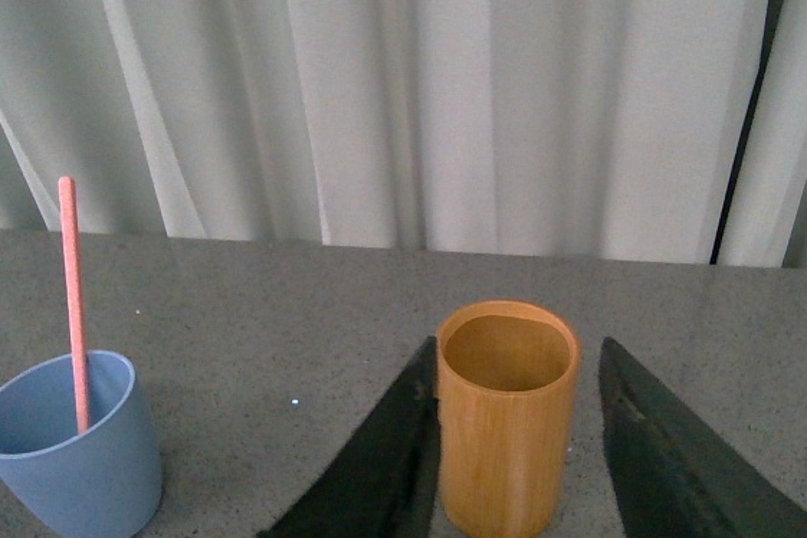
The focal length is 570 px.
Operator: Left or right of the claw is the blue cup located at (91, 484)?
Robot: Left
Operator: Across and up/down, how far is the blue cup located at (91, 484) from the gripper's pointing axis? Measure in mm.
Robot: Left by 216 mm, down by 215 mm
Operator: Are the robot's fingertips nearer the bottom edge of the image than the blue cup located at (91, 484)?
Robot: No
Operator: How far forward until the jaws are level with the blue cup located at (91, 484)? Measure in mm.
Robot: 126 mm
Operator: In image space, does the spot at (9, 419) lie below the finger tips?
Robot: Yes
